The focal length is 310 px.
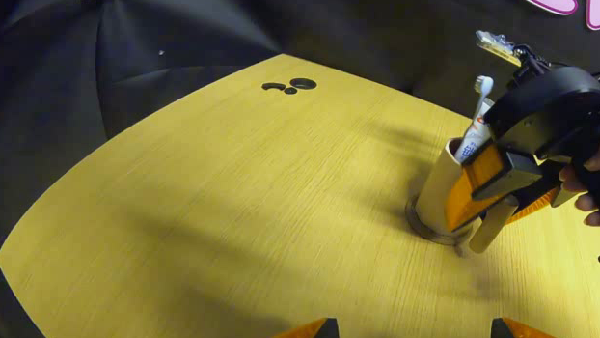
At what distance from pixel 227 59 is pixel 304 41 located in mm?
177

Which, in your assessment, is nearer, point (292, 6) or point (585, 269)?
point (585, 269)

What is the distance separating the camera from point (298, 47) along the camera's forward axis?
0.626 meters

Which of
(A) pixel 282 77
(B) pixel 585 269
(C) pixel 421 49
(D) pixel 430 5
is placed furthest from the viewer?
(A) pixel 282 77

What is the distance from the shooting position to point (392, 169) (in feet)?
1.339

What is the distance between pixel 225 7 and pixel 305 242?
57.8 cm

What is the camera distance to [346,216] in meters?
0.332

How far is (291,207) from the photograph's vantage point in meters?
0.335

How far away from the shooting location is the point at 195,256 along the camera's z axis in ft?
0.897

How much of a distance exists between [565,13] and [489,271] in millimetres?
497

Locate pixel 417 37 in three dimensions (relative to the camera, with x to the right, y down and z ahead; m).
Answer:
(0.193, -0.283, 0.498)

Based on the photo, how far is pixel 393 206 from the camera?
1.153ft

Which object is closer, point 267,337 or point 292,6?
point 267,337

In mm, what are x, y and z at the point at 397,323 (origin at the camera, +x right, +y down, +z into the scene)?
(74, 153, 227)

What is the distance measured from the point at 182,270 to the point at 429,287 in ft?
0.776

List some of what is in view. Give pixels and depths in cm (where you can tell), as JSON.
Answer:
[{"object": "toothpaste", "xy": [471, 141]}, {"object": "toothbrush", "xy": [482, 93], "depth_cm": 25.6}, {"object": "round dark coaster", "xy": [421, 224], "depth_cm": 32.3}, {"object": "cup", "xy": [442, 189]}, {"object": "wooden counter", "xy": [208, 220], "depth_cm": 30.8}]

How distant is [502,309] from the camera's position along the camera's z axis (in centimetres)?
23.1

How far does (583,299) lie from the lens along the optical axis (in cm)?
21.8
